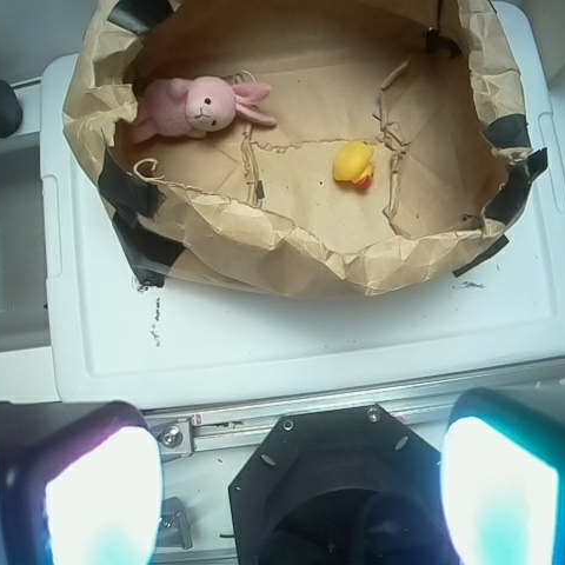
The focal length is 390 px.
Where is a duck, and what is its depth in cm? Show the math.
Pixel: (354, 163)
Endpoints: (353, 141), (353, 186)
Apparent size = 186 - 141 = 45 px
Real size ≈ 3.2 cm
Depth = focal length × real size / apparent size = 390 × 3.2 / 45 = 27.7 cm
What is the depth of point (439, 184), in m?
0.291
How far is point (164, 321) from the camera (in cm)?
29.1
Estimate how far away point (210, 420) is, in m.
0.285
